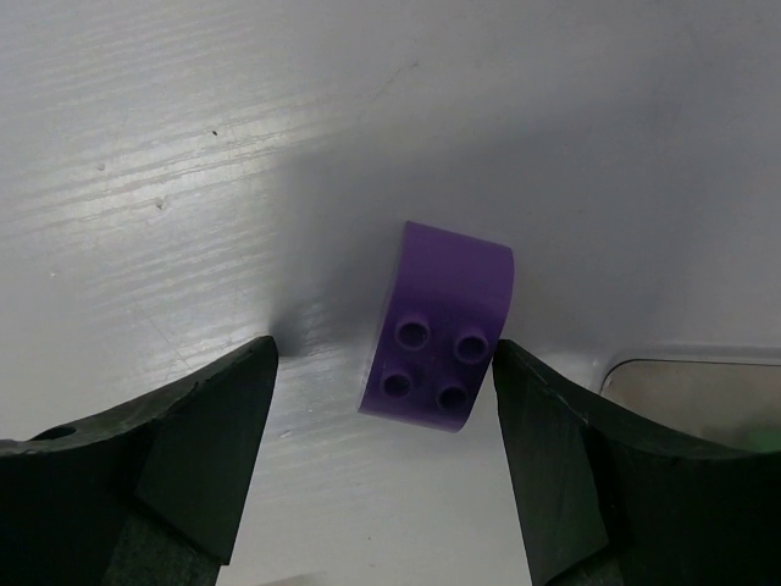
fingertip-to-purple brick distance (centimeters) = 3.1
